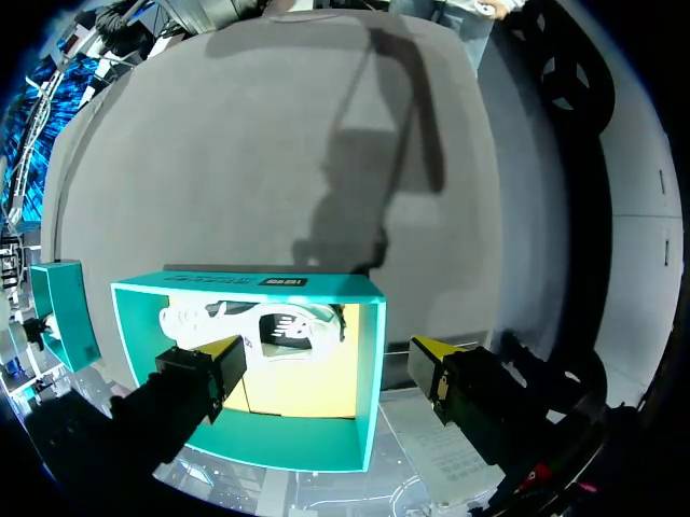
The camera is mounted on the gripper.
How much distance separates the camera from the spot at pixel (345, 351)? Reply in plain English.
The spot at pixel (345, 351) sits about 35.7 centimeters away.

depth check: the spot at pixel (279, 327) beyond the spot at pixel (524, 240)? Reply YES or NO.
NO

What's the depth of the spot at pixel (519, 323) in this frame? Reply in plain English.
The camera is 37.2 centimeters from the spot at pixel (519, 323).

So how far away from us is the spot at pixel (258, 422) in this picture? Reply in plain English.
It's roughly 33.4 centimeters from the lens.

Please report the distance between the lens and the spot at pixel (408, 111). Reply in plain English.
I'd say 32.7 centimeters.

